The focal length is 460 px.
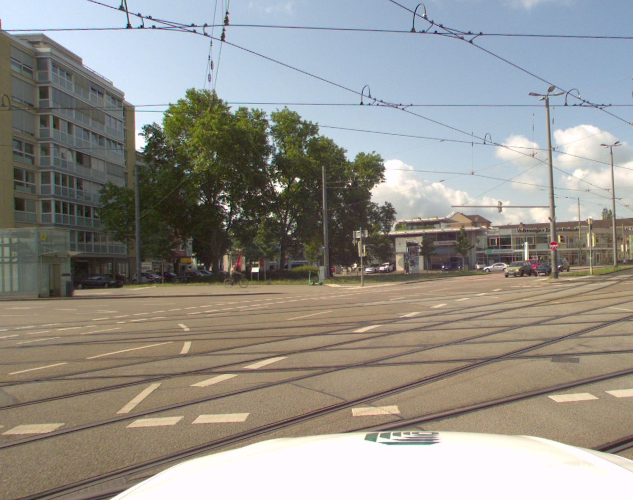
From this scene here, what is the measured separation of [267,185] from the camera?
4755 centimetres

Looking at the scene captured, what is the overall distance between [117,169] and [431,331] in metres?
56.1

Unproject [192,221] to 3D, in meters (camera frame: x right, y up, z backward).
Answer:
(-14.62, 3.47, -60.16)

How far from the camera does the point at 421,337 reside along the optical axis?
9093 millimetres

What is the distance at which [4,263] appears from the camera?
31.5 metres

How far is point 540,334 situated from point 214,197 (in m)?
48.1

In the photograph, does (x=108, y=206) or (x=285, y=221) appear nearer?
(x=108, y=206)

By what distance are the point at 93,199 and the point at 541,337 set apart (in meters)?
54.4

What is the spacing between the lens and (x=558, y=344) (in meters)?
7.40

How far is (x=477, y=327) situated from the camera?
9953mm

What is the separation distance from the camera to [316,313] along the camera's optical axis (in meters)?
15.5

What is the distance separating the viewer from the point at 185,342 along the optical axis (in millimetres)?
10555

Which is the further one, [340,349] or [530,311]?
[530,311]

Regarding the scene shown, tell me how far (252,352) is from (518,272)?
3510cm

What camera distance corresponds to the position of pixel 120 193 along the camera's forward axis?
49.7 m

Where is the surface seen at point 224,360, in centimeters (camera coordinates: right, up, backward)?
(-148, -187, -816)

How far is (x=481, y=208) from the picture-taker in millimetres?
35330

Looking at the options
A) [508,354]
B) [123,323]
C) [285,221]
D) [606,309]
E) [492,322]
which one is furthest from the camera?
[285,221]

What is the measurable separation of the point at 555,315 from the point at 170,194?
4277 centimetres

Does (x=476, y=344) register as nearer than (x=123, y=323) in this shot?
Yes

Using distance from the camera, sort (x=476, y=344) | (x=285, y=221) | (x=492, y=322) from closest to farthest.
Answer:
(x=476, y=344), (x=492, y=322), (x=285, y=221)

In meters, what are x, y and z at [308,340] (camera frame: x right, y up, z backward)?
(-0.08, -1.87, -9.62)

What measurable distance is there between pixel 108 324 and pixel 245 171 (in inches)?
1236
